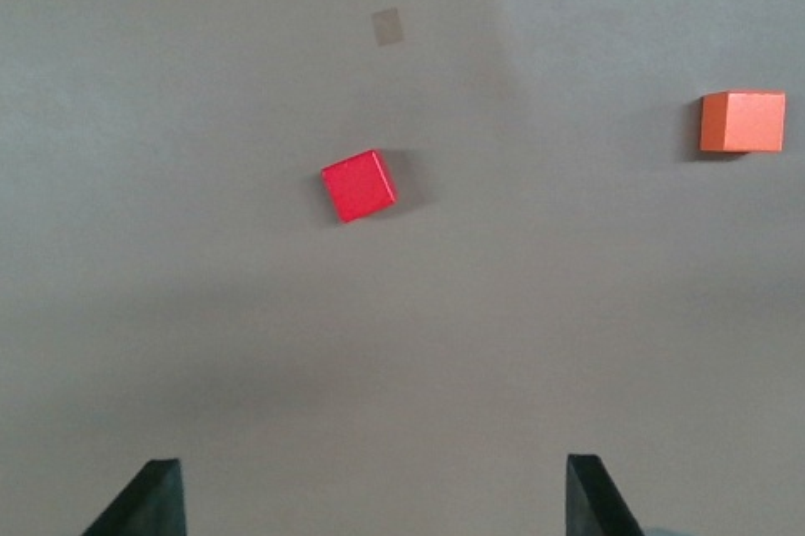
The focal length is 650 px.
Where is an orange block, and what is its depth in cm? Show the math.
Location: (742, 121)
Opposite edges: (743, 91), (743, 151)
Span in pixels = 151 - 91 = 60 px
Physical span ~ 4.9 cm
Depth = focal length * physical span / span in pixels = 650 * 4.9 / 60 = 53.1 cm
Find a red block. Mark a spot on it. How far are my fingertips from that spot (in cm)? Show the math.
Where the fingertips would meet: at (378, 469), depth ~ 16.4 cm
Red block: at (359, 184), depth ~ 53.3 cm
Forward = object depth - fingertip depth = 53.3 - 16.4 = 36.9 cm
Right of the fingertips ~ -3.9 cm
Down from the fingertips ~ -9.5 cm
Straight-line distance = sqrt(forward**2 + right**2 + down**2) = sqrt(36.9**2 + (-3.9)**2 + (-9.5)**2) = 38.3 cm
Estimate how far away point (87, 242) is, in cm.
58.6
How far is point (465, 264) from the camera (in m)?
0.589
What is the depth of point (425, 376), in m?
0.602
